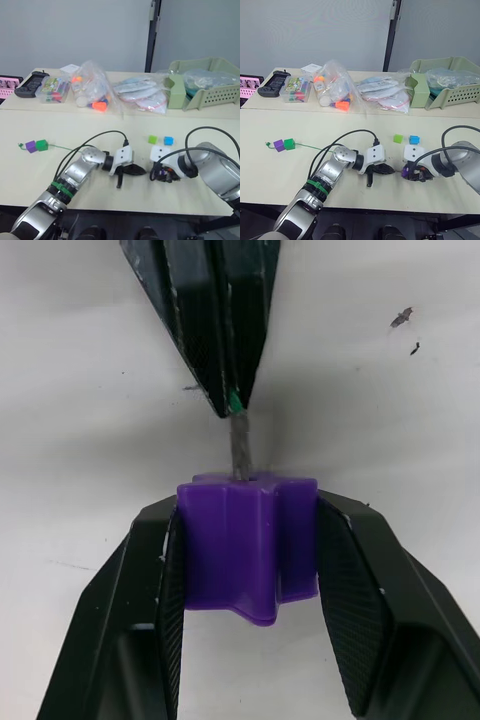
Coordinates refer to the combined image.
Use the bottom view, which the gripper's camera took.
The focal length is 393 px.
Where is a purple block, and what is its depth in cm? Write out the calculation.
Location: (245, 544)
Edges: (247, 481), (247, 620)
Size in pixels = 620 - 481 = 139 px
Actual size ≈ 2.9 cm
Depth = focal length · actual size / size in pixels = 393 · 2.9 / 139 = 8.2 cm
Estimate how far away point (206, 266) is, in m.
0.084
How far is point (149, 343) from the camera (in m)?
0.104
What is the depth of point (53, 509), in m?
0.107
